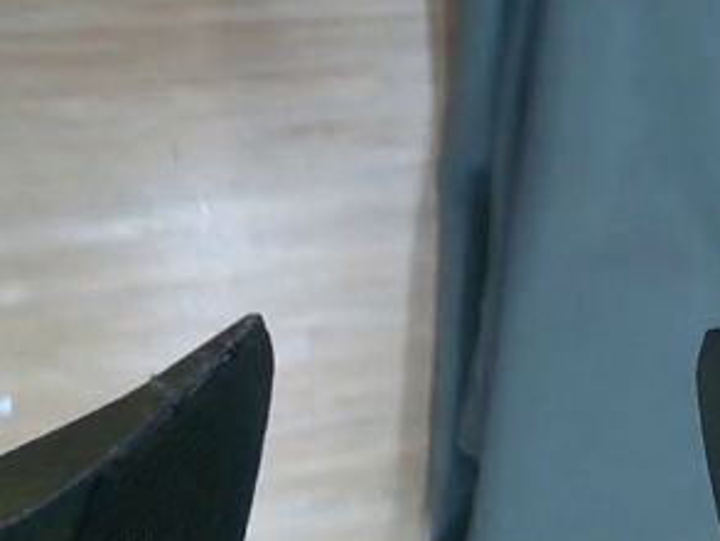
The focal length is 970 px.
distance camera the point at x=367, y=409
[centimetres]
Close to 25.1 cm.
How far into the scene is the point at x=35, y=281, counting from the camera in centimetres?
Maybe 21.7 cm.
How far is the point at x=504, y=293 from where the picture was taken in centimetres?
Approximately 21.4 cm.
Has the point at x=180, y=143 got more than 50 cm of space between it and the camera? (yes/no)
no
